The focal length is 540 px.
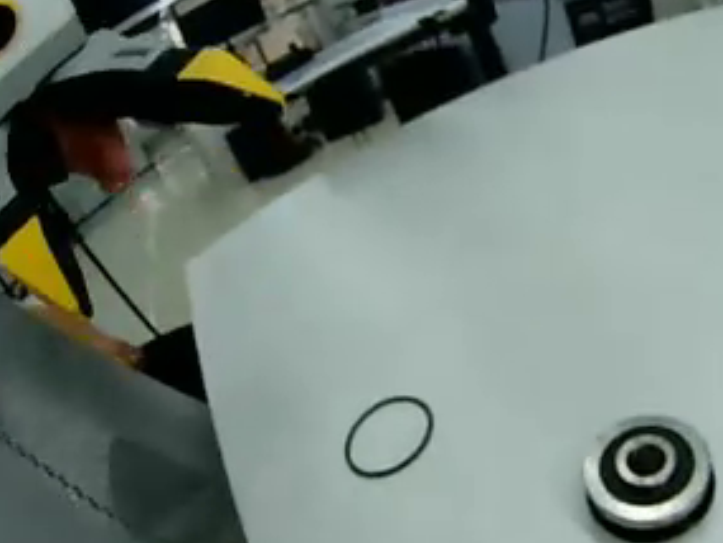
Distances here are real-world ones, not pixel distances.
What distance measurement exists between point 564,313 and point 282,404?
15.6 cm

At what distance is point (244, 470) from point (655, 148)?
1.130ft

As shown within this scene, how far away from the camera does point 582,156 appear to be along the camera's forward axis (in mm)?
376

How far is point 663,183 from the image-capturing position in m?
0.30

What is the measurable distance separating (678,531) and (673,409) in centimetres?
5.6

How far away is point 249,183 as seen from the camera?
3782 mm

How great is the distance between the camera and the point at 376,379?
0.27 m

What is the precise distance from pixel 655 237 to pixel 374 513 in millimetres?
203

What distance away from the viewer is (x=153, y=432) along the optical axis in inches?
11.30

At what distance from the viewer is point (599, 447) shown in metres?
0.15

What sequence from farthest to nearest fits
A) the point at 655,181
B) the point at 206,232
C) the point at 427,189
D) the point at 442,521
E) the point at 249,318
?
the point at 206,232, the point at 427,189, the point at 249,318, the point at 655,181, the point at 442,521

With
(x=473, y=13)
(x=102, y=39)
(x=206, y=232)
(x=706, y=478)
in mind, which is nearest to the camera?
(x=706, y=478)

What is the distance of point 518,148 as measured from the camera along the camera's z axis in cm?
43.2

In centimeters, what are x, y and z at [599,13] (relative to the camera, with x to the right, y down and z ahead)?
(86.3, -108.1, 183.2)

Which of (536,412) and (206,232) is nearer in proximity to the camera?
(536,412)

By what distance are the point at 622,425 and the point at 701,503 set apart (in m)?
0.04

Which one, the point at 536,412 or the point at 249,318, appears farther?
the point at 249,318

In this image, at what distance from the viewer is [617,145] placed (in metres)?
0.37

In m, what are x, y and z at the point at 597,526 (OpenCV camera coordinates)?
(0.075, 0.083, 0.148)

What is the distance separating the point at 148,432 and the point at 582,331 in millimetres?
241

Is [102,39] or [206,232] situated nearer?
[102,39]

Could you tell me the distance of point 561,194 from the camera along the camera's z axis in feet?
1.11

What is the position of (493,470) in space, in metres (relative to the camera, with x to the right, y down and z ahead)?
(0.048, 0.075, 0.187)
